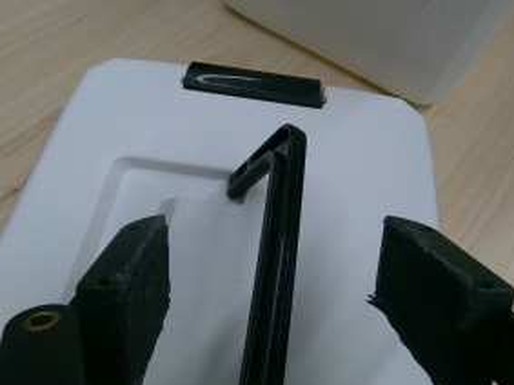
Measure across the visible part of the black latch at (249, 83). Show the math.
Physical size ~ 6.8 cm
Opposite edges: (186, 74), (323, 95)
Apparent size = sqrt((323 - 186)**2 + (95 - 74)**2) = 139 px
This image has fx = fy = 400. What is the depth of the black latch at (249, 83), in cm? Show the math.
Distance = focal length * physical size / apparent size = 400 * 6.8 / 139 = 19.6 cm
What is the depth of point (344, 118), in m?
0.191
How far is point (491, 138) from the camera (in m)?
0.220
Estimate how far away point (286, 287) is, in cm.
8.3
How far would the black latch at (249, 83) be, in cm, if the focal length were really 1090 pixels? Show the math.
Distance = focal length * physical size / apparent size = 1090 * 6.8 / 139 = 53.3 cm
